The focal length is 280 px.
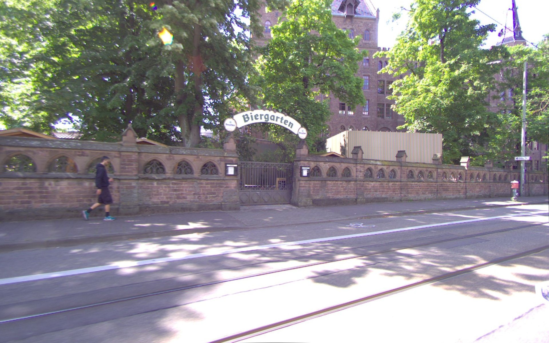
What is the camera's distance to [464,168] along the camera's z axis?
19.7 m

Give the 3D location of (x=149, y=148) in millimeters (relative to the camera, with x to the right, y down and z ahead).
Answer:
(-4324, -832, 9613)

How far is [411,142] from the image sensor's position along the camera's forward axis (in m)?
20.8

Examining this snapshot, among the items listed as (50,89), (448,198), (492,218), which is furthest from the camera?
(448,198)

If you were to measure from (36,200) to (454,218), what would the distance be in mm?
13483

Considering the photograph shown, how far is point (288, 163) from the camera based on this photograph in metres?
13.7

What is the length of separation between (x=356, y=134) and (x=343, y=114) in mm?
21204

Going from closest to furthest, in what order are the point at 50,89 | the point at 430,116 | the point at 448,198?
the point at 50,89, the point at 448,198, the point at 430,116

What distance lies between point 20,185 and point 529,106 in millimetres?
40228

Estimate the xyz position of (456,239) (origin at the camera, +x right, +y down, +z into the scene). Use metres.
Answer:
(4.30, 1.52, 6.74)

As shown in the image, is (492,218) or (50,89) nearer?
(492,218)

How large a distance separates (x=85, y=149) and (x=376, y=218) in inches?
390

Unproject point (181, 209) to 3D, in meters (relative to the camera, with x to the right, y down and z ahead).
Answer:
(-3.41, 1.22, 10.07)

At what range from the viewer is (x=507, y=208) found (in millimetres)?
13881

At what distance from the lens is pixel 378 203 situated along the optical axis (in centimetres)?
1422

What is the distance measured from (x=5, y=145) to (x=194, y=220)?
5.48 metres

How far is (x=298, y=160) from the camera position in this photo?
501 inches

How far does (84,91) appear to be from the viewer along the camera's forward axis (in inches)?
499

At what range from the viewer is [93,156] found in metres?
8.79

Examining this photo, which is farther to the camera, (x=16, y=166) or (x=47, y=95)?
(x=47, y=95)

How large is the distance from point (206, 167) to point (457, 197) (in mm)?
16254

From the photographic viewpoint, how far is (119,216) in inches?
340

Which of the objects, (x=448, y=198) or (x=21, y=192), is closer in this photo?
(x=21, y=192)
